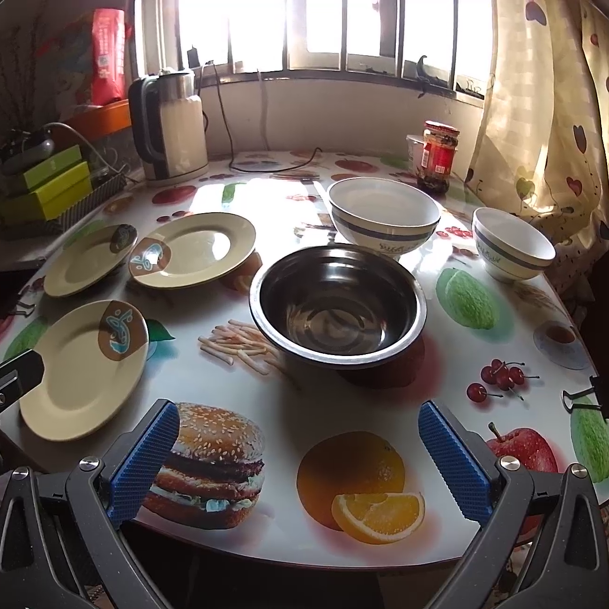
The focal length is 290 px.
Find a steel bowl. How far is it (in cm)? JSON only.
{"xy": [337, 305], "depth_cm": 24.4}
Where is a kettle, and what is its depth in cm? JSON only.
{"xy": [165, 106], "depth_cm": 38.8}
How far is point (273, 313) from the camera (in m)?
0.216
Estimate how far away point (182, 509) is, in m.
0.135
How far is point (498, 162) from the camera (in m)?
0.466
